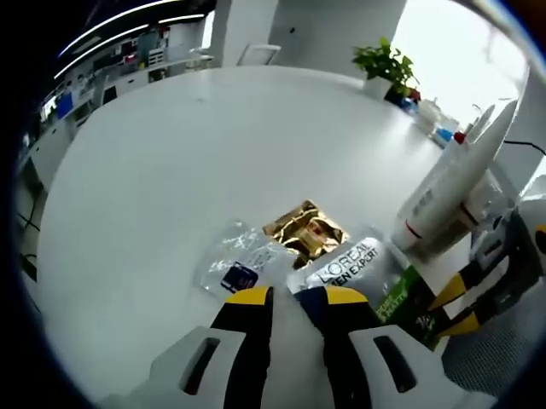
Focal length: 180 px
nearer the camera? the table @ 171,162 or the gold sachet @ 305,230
the gold sachet
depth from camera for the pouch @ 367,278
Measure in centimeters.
13.6 centimeters
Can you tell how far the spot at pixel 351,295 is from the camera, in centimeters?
8.7 centimeters
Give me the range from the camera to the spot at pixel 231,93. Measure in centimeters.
36.8 centimeters
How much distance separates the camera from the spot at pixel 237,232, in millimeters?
148 millimeters
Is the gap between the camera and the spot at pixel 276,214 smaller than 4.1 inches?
no
